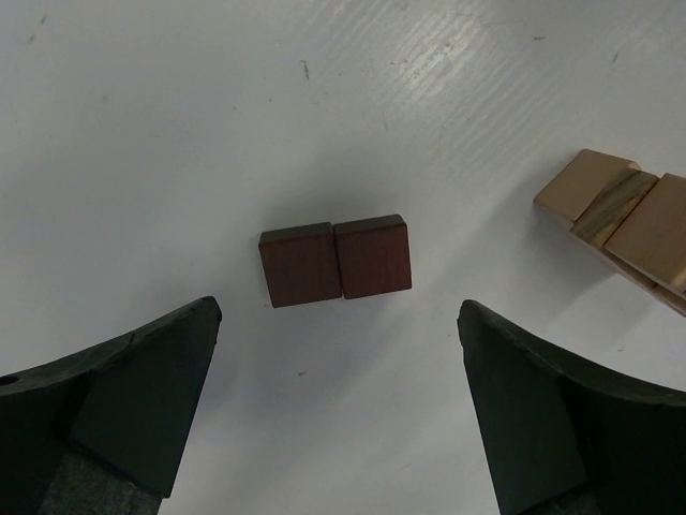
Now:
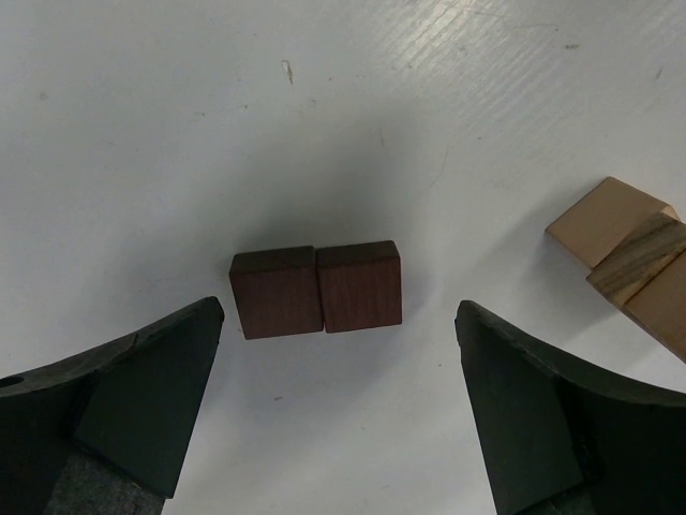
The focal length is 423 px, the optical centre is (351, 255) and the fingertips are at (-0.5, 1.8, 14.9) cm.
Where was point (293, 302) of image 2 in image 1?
[315, 269]
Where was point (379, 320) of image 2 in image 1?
[391, 285]
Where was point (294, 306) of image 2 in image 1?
[315, 273]
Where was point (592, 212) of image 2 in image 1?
[571, 179]
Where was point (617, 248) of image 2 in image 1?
[593, 202]
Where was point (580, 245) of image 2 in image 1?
[562, 205]
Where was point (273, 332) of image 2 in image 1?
[298, 299]
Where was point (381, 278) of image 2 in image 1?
[391, 245]
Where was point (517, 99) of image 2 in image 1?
[497, 84]
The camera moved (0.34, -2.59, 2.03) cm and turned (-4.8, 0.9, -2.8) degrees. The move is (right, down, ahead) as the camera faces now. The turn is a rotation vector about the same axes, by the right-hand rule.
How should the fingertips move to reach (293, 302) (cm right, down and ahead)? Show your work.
In image 1: (315, 269)
Lens distortion: small
Without the rotation = (315, 269) rotated by (4.8, -0.9, 2.8) degrees = (308, 232)
Parallax in y = 232 - 302 = -70 px
Pixels from centre = 232 - 255 = -23 px
Depth = (focal length * move down - pixels from centre * move ahead) / parallax = (423 * (-2.59) - (-23) * 2.03) / (-70) = (-1095.57 - (-46.69)) / (-70) = -1048.88 / (-70) = 15.0 cm
Right of the camera = (x - centre x) * depth / focal length = (293 - 351) * 15.0 / 423 = -2.1 cm
Down from the camera = (y - centre y) * depth / focal length = (302 - 255) * 15.0 / 423 = 1.7 cm
Offset = (right, down, depth) - fingertips = (-2.1, 1.7, 15.0) - (-0.5, 1.8, 14.9) = (-1.6, -0.1, 0.1) cm
Would closing now pinch that exact spot? yes
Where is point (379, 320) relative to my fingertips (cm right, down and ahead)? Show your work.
In image 1: (391, 285)
Lens distortion: small
Without the rotation = (391, 285) rotated by (4.8, -0.9, 2.8) degrees = (384, 251)
Parallax in y = 251 - 320 = -69 px
Pixels from centre = 251 - 255 = -4 px
Depth = (focal length * move down - pixels from centre * move ahead) / parallax = (423 * (-2.59) - (-4) * 2.03) / (-69) = (-1095.57 - (-8.12)) / (-69) = -1087.45 / (-69) = 15.8 cm
Right of the camera = (x - centre x) * depth / focal length = (379 - 351) * 15.8 / 423 = 1.0 cm
Down from the camera = (y - centre y) * depth / focal length = (320 - 255) * 15.8 / 423 = 2.4 cm
Offset = (right, down, depth) - fingertips = (1.0, 2.4, 15.8) - (-0.5, 1.8, 14.9) = (1.5, 0.6, 0.9) cm
Would closing now pinch that exact spot? maybe
